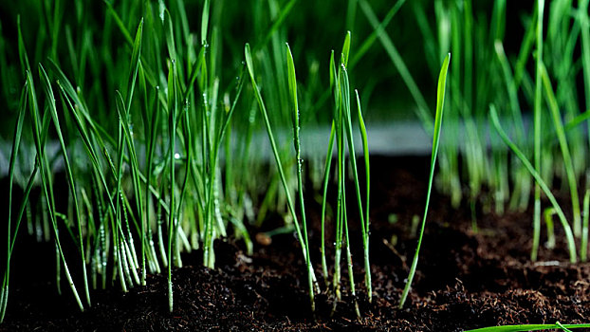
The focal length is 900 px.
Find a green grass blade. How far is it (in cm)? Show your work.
Pixel: (299, 165)
Opposite edges: (287, 44), (312, 309)
Size in pixels = sqrt((312 - 287)^2 + (309 - 44)^2) = 266 px
True size ≈ 10.4 cm
Depth = focal length * true size / size in pixels = 900 * 10.4 / 266 = 35.2 cm
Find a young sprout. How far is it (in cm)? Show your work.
Pixel: (432, 173)
Opposite edges: (401, 307), (449, 53)
Size in pixels = sqrt((449 - 401)^2 + (307 - 53)^2) = 258 px
True size ≈ 9.9 cm
Depth = focal length * true size / size in pixels = 900 * 9.9 / 258 = 34.5 cm
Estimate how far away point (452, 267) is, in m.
0.448
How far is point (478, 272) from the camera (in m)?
0.445
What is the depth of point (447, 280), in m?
0.438
